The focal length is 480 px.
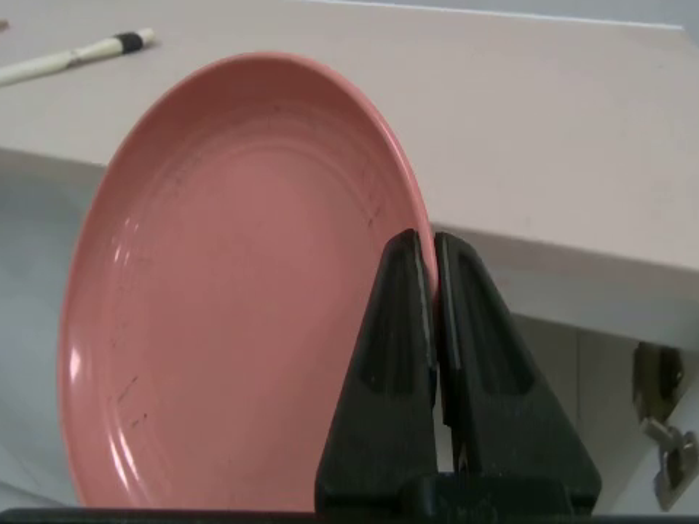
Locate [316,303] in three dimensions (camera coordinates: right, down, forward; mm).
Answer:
(-11, 14, 165)

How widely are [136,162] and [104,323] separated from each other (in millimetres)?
74

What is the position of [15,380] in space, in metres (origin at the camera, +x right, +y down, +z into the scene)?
(-0.371, 0.133, 0.560)

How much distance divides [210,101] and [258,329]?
0.295ft

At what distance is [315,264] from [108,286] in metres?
0.110

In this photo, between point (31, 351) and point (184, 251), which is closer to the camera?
point (184, 251)

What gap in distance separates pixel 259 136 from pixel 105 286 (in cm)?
10.2

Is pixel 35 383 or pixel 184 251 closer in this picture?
pixel 184 251

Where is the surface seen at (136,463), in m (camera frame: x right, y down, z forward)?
(-0.086, 0.082, 0.201)

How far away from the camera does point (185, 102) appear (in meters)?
0.189

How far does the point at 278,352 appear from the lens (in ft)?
0.566

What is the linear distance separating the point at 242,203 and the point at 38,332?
0.378m

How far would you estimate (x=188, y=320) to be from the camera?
0.659ft

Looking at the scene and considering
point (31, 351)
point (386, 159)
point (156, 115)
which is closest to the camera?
point (386, 159)

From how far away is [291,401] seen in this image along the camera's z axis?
0.544 ft

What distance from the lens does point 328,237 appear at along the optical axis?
0.166 meters

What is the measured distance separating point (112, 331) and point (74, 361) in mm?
20

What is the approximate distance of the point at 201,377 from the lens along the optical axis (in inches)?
7.59

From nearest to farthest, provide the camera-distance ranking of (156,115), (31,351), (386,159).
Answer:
1. (386,159)
2. (156,115)
3. (31,351)

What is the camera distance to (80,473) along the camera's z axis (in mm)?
197

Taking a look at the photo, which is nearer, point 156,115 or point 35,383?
point 156,115

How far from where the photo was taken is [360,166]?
0.156m

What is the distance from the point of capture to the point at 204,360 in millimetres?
193
